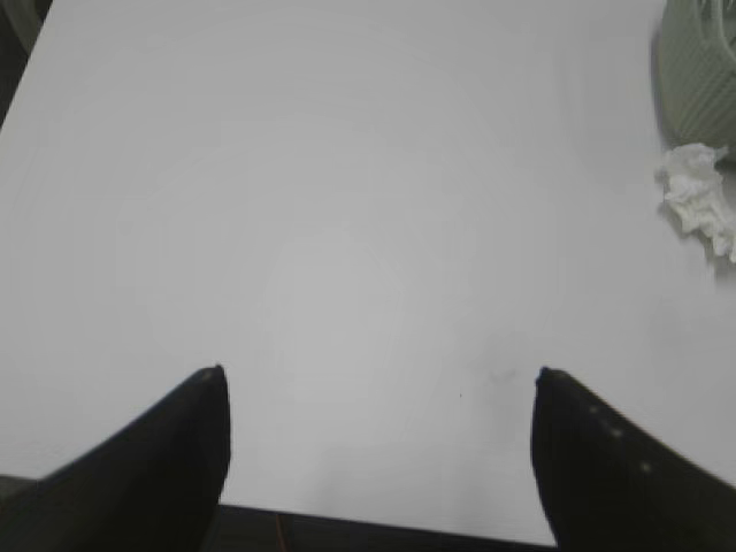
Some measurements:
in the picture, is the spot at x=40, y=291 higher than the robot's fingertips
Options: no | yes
yes

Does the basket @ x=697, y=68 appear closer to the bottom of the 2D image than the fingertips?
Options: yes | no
no

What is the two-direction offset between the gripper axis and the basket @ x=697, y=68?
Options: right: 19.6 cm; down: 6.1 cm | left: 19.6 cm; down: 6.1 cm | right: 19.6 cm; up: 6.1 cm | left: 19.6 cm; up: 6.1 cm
right: 19.6 cm; up: 6.1 cm

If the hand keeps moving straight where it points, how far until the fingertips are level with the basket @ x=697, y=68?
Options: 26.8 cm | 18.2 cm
26.8 cm

